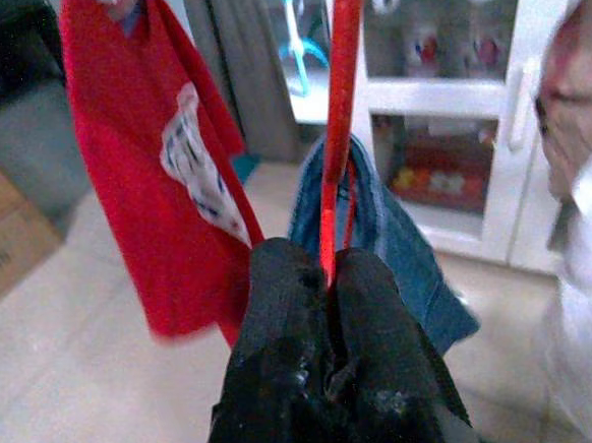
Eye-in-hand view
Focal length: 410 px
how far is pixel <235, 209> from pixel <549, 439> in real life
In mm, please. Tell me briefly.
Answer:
Measured point to point, pixel <549, 439> and pixel <235, 209> are 704 millimetres apart.
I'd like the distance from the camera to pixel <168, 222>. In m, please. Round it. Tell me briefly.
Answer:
Pixel <168, 222> sits 0.31 metres from the camera.
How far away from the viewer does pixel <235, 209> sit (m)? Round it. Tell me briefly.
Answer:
From where the picture was taken, pixel <235, 209> is about 0.50 metres away.
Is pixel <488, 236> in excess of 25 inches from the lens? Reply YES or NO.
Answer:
YES.
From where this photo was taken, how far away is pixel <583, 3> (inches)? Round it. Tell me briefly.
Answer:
Relative to the camera, pixel <583, 3> sits at a depth of 11 inches.
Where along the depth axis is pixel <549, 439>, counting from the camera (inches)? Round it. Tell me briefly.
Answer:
Pixel <549, 439> appears at a camera distance of 29 inches.
